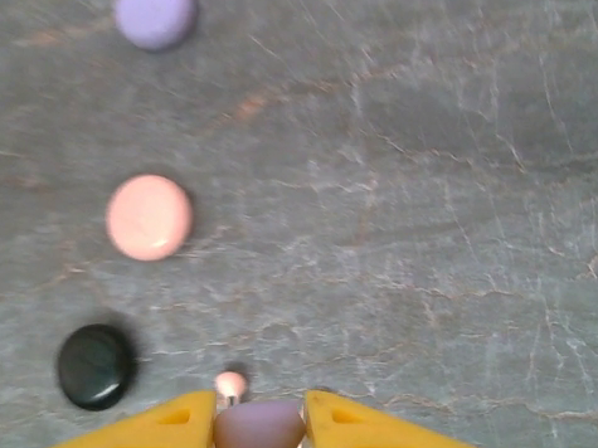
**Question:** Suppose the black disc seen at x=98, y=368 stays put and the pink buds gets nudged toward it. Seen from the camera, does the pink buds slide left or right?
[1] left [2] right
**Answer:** [1]

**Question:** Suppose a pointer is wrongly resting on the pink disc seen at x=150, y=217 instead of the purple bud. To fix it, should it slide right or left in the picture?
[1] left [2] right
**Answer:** [2]

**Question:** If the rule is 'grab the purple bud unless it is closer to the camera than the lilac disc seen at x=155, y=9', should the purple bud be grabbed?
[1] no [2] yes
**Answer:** [1]

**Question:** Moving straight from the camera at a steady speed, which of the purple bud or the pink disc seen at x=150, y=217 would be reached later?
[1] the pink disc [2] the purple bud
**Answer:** [1]

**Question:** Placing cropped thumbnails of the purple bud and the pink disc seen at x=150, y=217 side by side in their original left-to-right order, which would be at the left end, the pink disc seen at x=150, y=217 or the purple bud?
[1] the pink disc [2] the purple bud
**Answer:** [1]

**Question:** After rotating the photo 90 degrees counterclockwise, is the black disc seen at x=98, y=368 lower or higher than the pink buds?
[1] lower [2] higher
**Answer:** [1]

